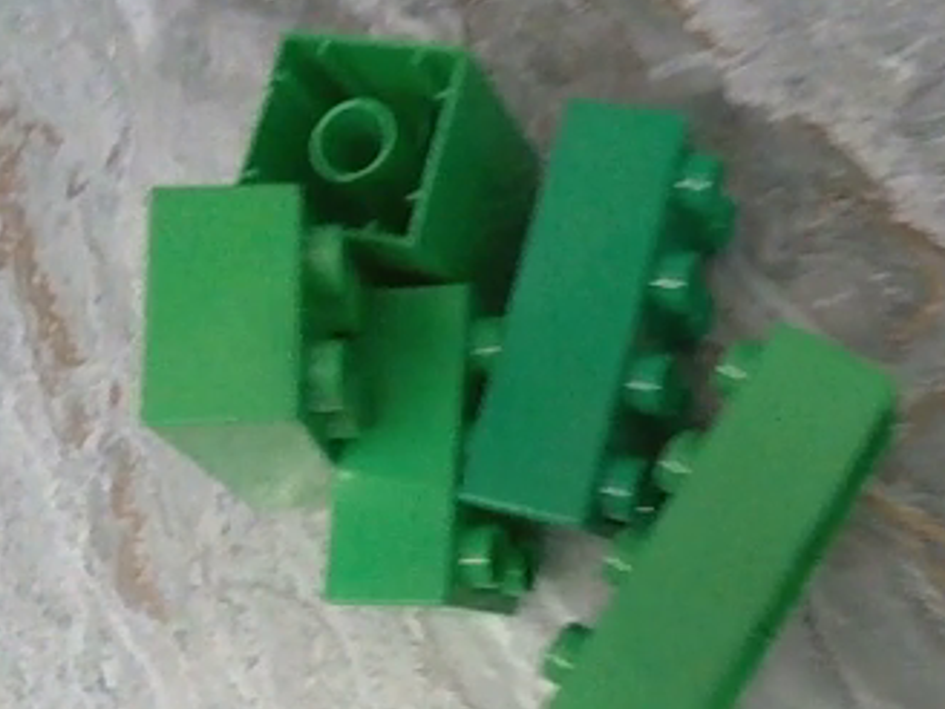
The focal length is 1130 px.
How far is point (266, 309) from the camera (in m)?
0.142
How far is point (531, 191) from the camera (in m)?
0.192
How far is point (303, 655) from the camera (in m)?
0.195
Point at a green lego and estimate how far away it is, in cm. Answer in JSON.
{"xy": [707, 577], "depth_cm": 15.2}
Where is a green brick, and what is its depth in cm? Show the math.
Position in the image: (404, 151)
Edge pixels: (364, 266), (427, 44)
Apparent span = √((427 - 364)² + (266 - 44)²) = 231 px
True span ≈ 3.4 cm
Depth = focal length × true span / apparent span = 1130 × 3.4 / 231 = 16.6 cm
